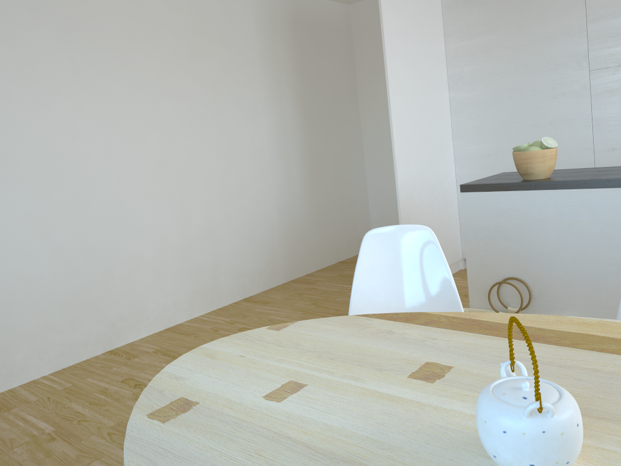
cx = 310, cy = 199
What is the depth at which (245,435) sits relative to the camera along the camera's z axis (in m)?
0.96

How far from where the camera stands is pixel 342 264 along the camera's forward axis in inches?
216

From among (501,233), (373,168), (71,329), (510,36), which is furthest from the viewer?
(373,168)

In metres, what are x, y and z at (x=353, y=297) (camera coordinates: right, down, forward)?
(0.16, 0.36, 1.98)

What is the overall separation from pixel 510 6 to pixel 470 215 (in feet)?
7.44

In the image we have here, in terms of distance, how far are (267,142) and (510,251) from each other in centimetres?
272

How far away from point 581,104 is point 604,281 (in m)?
2.04

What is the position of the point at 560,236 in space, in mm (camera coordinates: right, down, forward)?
(1147, 171, 2461)

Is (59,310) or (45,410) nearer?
(45,410)

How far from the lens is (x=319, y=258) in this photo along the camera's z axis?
5373mm

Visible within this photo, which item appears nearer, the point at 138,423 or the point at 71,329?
the point at 138,423

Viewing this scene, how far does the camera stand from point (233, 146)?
4.53m

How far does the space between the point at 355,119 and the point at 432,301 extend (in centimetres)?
413

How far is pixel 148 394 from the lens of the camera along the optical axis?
1.18 meters

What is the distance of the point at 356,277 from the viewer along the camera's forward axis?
1.99 m

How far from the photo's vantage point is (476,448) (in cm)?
85

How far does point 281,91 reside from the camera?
500 centimetres

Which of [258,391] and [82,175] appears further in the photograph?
[82,175]

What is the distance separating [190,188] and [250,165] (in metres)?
0.68

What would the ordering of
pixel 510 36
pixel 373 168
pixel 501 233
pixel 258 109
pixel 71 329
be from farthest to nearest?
pixel 373 168, pixel 258 109, pixel 510 36, pixel 71 329, pixel 501 233

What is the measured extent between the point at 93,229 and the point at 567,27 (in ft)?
12.0

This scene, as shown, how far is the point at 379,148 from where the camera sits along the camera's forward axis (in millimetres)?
5857

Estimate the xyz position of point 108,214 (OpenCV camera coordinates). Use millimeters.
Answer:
(-1378, 105, 3668)
